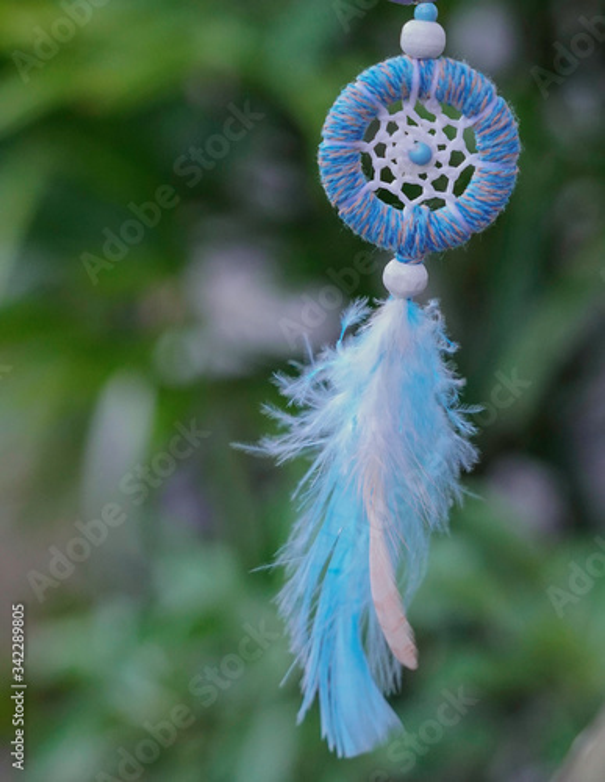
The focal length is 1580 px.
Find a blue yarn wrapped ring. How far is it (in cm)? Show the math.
Position in the image: (404, 163)
Edges: (341, 218), (496, 91)
Apparent span = √((496 - 341)² + (218 - 91)²) = 200 px
Real span ≈ 4.5 cm
Depth = focal length · real span / apparent span = 1580 · 4.5 / 200 = 35.5 cm
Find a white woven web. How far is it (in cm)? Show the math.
Position in the image: (408, 172)
Edges: (361, 150), (476, 157)
Apparent span = √((476 - 361)² + (157 - 150)²) = 115 px
Real span ≈ 2.6 cm
Depth = focal length · real span / apparent span = 1580 · 2.6 / 115 = 35.7 cm
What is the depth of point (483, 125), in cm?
35.5
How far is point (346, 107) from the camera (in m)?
0.357
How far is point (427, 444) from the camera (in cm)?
39.4
